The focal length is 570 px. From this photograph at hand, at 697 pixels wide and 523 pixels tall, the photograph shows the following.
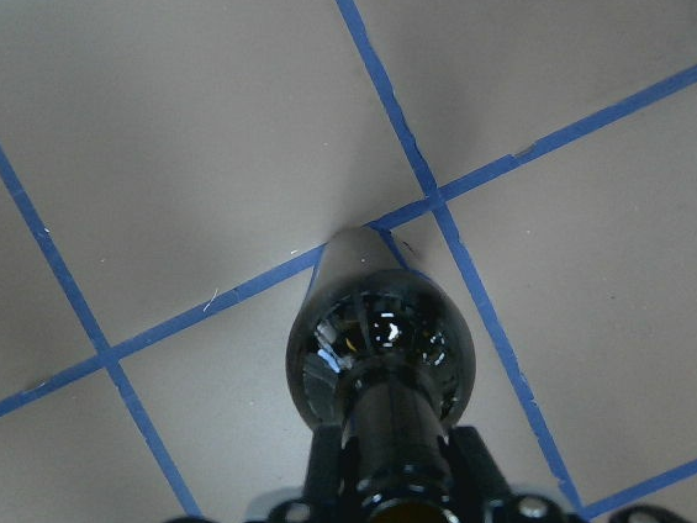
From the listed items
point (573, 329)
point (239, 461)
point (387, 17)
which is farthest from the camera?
point (239, 461)

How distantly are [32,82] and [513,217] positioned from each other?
31.6 centimetres

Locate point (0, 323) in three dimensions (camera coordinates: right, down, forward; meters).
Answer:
(-0.234, 0.042, 0.387)

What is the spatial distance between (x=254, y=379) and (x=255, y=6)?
0.238m

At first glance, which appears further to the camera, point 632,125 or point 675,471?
point 675,471

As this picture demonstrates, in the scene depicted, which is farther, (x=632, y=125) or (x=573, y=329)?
(x=573, y=329)

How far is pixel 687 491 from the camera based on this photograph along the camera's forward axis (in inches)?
15.14

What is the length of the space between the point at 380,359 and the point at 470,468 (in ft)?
0.194

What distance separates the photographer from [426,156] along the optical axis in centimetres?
35.6

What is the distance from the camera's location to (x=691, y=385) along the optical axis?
37.2 cm

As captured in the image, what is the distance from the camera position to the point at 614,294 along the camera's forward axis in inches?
14.34

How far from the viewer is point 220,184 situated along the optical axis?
1.195 feet

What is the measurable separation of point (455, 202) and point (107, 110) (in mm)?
228

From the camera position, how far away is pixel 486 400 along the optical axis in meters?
0.380

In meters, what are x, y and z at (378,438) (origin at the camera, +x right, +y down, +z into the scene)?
(0.007, 0.043, 0.139)

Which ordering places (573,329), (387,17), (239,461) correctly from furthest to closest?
(239,461) > (573,329) > (387,17)

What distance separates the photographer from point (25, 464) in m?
0.403

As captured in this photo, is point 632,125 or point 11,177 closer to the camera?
point 632,125

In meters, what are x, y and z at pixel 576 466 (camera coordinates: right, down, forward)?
(0.154, 0.138, 0.385)

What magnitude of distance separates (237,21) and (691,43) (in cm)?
27.6

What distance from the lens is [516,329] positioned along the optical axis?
0.371m

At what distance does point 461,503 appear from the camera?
0.394 feet

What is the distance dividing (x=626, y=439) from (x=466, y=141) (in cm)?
22.6
